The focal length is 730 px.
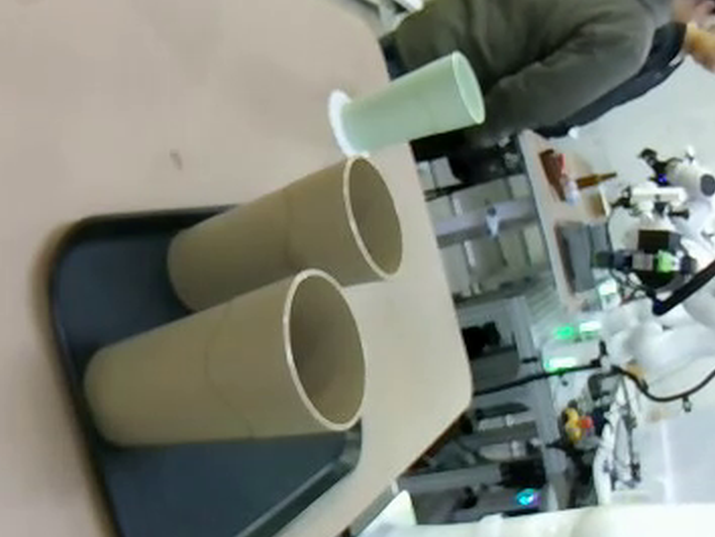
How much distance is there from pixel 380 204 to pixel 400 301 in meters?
0.397

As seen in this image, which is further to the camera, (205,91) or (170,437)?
(205,91)

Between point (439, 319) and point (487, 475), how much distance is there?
179.5cm

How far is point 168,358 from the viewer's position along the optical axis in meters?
0.363

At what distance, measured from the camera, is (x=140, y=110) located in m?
0.522

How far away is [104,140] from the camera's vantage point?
18.79 inches

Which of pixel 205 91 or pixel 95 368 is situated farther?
pixel 205 91

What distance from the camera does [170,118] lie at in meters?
0.547

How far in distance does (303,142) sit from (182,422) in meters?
0.421

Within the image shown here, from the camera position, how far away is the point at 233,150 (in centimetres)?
61.2

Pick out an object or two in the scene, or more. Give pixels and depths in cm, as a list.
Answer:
- tray [128, 477]: 40.8 cm

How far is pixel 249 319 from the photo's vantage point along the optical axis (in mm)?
346

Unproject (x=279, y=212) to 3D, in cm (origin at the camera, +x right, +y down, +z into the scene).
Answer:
(-4.7, -3.4, 44.0)

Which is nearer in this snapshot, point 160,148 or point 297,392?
point 297,392

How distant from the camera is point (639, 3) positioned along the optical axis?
137.4 cm

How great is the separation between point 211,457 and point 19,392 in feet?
0.505

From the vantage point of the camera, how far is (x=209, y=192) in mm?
563

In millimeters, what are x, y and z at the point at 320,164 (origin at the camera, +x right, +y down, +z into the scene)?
(-38, -108, 754)
